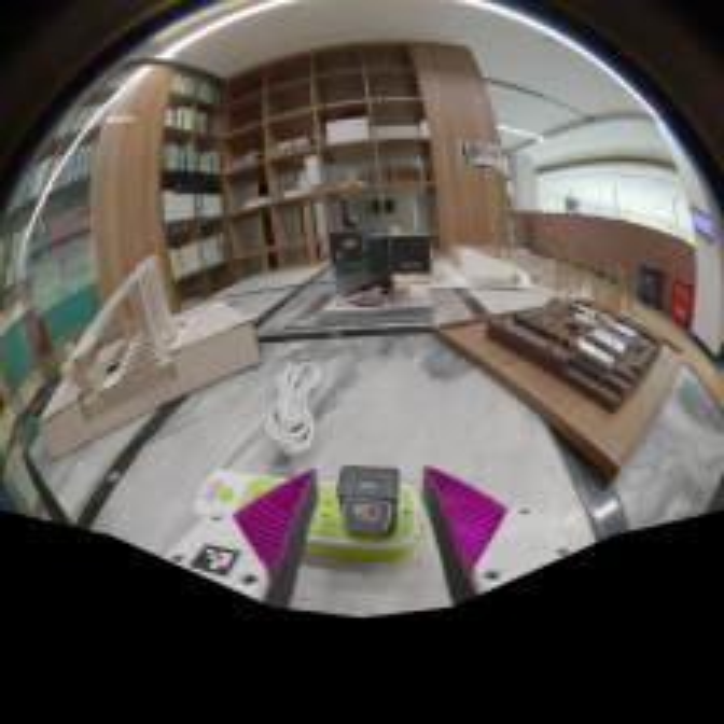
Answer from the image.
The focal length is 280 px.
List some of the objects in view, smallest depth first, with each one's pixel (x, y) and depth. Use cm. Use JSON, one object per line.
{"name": "black box", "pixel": [366, 496], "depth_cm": 15.6}
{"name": "coiled white cable", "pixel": [289, 421], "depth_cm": 29.8}
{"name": "black box", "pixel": [408, 253], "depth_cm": 63.8}
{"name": "black box", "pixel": [379, 247], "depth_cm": 64.4}
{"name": "white architectural model", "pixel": [473, 263], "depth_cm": 102.5}
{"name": "book", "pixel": [311, 169], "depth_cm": 220.7}

